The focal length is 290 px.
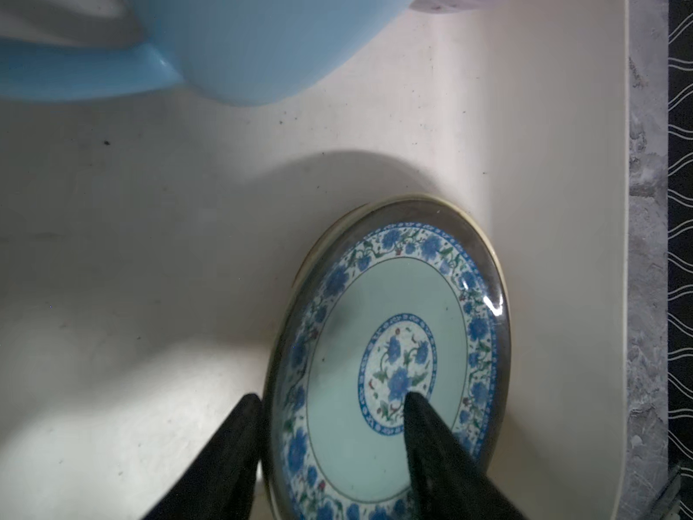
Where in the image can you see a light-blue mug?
[240, 44]

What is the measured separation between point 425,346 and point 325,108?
0.397 feet

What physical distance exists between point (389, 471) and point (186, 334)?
10.8cm

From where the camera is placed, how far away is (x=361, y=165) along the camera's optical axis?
0.15 meters

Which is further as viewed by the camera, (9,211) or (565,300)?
(565,300)

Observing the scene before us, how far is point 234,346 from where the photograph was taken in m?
0.13

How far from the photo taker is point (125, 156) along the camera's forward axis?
100 millimetres

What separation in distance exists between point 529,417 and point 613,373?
5.6 centimetres

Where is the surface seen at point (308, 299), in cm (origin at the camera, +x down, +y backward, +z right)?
(1.3, -10.8, -1.4)

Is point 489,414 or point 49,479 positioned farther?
point 489,414

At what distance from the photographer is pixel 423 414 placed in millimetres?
86

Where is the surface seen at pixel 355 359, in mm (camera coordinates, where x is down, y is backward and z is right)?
(40, -130, 4)

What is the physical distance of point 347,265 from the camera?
0.393 ft

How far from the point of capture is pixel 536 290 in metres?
0.17

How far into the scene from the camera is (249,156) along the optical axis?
0.400ft

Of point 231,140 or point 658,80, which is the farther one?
point 658,80

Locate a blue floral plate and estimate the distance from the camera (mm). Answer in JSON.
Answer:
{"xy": [384, 315], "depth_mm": 137}

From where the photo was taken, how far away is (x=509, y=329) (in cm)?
17.9
